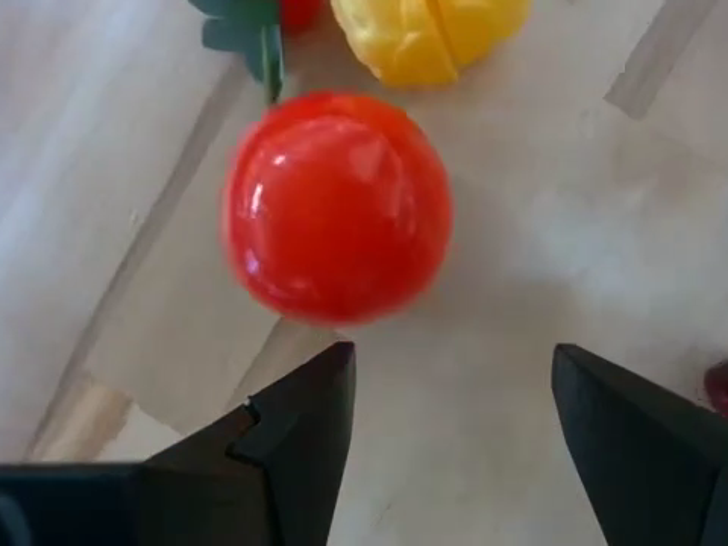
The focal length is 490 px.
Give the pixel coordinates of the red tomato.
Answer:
[338,205]

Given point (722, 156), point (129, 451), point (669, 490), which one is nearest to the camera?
point (669, 490)

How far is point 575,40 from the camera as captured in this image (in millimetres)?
131

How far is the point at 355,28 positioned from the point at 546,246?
75mm

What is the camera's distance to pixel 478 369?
139mm

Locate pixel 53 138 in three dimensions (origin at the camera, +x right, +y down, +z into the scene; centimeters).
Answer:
(-9.2, -4.0, 15.5)

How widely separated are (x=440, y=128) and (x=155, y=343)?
10.5 centimetres

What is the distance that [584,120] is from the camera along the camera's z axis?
0.132m

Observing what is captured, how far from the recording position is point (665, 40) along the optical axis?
128mm

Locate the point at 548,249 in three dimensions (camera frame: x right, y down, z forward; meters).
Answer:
(0.052, -0.007, 0.134)

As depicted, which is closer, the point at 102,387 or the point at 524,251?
the point at 524,251

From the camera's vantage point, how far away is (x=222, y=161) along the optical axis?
14.8cm

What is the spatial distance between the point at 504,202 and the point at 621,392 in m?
0.072

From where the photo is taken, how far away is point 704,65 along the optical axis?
12.7cm

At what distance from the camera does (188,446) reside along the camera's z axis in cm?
6.4

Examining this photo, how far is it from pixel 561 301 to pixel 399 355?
49mm

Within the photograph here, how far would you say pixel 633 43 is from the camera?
0.424 ft

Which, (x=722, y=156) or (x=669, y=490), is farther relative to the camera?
(x=722, y=156)
